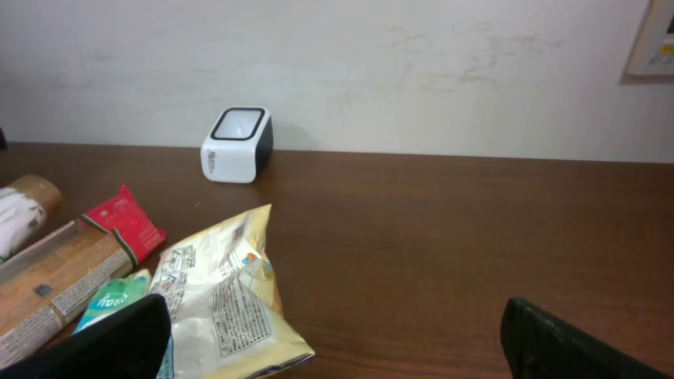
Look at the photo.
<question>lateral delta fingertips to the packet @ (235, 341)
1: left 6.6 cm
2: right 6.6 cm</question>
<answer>1: left 6.6 cm</answer>
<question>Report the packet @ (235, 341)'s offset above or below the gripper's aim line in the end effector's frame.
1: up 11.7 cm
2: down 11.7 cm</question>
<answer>2: down 11.7 cm</answer>
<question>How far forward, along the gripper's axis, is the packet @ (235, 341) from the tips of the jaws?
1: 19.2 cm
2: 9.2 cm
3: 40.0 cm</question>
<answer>2: 9.2 cm</answer>
